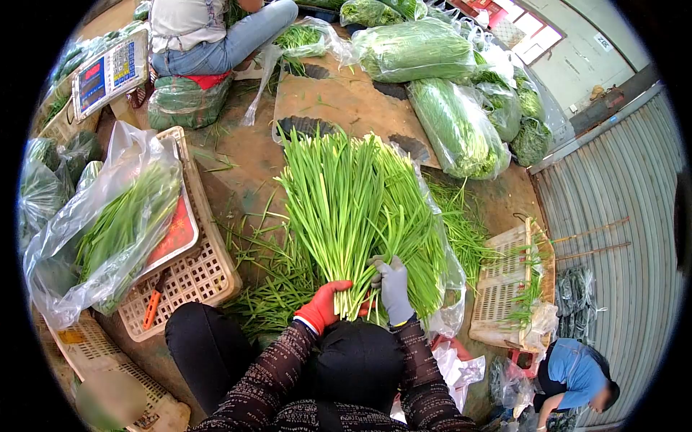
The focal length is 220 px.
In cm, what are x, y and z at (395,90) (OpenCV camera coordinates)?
(22.8, -70.9, 103.7)

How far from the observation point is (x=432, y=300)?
1.837ft

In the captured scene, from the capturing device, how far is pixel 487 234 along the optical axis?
113.8 centimetres

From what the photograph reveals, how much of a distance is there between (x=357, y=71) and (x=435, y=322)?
1.191m

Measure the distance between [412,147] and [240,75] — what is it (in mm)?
933

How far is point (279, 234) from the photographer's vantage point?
721 millimetres

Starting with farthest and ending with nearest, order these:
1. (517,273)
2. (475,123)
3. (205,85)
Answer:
(475,123) > (517,273) > (205,85)

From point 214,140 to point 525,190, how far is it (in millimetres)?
2310

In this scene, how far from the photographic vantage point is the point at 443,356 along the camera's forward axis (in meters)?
0.646

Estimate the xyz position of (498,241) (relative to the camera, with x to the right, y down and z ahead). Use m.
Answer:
(0.762, 0.107, 0.976)

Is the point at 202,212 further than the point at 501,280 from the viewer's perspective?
No

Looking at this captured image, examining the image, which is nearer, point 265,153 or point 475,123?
point 265,153

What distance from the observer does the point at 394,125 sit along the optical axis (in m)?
0.928

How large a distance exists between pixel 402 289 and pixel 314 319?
7.24 inches

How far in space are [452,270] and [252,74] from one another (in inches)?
50.07

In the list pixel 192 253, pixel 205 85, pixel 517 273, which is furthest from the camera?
pixel 517 273

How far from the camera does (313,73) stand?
90.8 centimetres

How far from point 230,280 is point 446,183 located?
111.1cm

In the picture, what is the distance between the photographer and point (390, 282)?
0.417 metres

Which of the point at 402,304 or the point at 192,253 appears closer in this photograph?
the point at 402,304

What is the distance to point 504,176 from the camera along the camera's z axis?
1.482m

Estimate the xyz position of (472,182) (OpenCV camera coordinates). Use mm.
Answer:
(728, -234, 1197)

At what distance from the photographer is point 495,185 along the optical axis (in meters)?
1.420
